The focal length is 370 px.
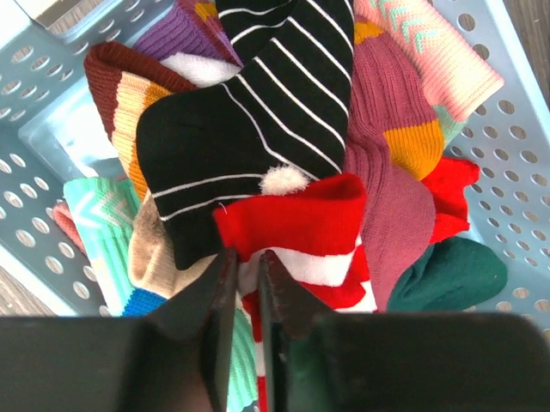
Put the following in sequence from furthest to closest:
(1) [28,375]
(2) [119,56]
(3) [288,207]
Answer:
1. (2) [119,56]
2. (3) [288,207]
3. (1) [28,375]

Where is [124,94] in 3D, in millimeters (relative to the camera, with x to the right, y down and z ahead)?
(-62, -46, 149)

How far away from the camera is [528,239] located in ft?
0.768

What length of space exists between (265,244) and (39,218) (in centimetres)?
10.0

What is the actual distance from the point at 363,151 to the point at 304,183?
4.5cm

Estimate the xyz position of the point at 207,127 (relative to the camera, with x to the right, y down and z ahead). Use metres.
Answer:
(-0.027, -0.032, 0.148)

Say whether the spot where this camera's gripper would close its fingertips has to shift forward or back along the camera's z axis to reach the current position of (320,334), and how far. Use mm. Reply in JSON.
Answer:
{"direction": "back", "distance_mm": 111}

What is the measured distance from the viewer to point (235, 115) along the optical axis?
0.156 m

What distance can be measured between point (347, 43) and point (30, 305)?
0.224 metres

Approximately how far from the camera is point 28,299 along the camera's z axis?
0.209 meters

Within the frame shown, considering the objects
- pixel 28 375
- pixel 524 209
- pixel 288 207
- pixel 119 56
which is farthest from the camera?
pixel 524 209

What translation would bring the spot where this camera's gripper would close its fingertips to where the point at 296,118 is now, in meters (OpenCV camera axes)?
(0.021, -0.057, 0.012)

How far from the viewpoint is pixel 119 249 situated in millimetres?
147

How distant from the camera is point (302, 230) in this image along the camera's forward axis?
0.136 m

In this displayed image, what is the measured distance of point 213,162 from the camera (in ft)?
0.483

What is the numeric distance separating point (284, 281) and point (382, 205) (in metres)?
0.093

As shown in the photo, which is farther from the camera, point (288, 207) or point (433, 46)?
point (433, 46)

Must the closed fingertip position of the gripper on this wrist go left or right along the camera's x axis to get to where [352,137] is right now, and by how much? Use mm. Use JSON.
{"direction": "right", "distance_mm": 51}

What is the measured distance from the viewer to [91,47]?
159 millimetres

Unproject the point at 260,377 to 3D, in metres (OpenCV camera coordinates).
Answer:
(-0.005, 0.063, 0.136)

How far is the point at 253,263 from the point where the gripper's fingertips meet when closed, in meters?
0.012

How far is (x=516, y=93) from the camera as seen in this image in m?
0.170

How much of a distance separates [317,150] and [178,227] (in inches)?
2.64

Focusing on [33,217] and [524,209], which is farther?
[524,209]

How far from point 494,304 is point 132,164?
0.810ft

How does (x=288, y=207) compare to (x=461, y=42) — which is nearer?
(x=288, y=207)

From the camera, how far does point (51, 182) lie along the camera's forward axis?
0.184 metres
